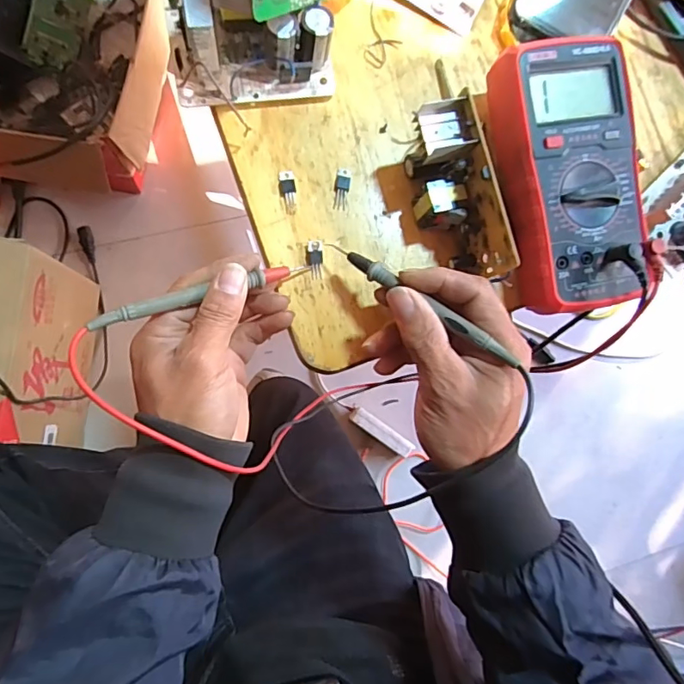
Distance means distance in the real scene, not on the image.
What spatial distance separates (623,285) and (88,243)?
81.1 cm

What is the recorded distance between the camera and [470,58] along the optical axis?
392mm

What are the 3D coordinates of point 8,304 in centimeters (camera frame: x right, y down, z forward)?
(-37.1, -4.2, 57.1)

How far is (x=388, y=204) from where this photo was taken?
1.221ft

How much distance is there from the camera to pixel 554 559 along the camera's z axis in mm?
304

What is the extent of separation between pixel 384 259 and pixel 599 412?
0.783 m

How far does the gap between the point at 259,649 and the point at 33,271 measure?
0.478 m

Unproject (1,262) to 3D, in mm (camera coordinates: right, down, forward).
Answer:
(-370, -86, 557)

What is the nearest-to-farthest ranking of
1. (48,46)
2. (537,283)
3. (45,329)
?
(537,283)
(45,329)
(48,46)

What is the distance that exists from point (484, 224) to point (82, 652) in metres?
0.334

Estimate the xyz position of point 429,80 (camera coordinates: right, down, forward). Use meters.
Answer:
(0.066, -0.197, 0.385)

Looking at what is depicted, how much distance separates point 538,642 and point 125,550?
238 millimetres

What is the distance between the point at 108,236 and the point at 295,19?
2.149 feet

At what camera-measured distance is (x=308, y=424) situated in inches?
26.42

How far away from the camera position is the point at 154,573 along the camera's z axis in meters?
0.269

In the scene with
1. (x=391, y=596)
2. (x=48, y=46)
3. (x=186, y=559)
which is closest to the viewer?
(x=186, y=559)

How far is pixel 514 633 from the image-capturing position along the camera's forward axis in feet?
0.993

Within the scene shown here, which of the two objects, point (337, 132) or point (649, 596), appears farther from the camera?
point (649, 596)

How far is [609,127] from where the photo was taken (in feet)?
1.143

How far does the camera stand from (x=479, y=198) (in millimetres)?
337

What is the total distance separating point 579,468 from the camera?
96.3cm

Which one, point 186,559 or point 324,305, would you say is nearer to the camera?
point 186,559
